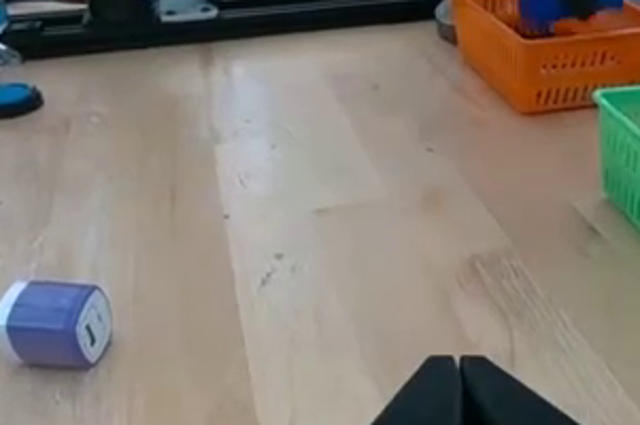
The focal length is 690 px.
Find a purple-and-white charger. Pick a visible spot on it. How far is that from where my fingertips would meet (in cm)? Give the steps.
Where the fingertips would meet: pixel (454, 382), depth ≈ 10.9 cm
Purple-and-white charger: pixel (54, 324), depth ≈ 26.9 cm
Forward = object depth − fingertip depth = 26.9 − 10.9 = 16.0 cm
Right of the fingertips ≈ -14.2 cm
Down from the fingertips ≈ 0.5 cm
Straight-line distance = √(forward² + right² + down²) = √(16.0² + (-14.2)² + 0.5²) = 21.4 cm
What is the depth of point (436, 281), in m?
0.331
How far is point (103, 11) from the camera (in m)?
0.600
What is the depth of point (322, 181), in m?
0.412
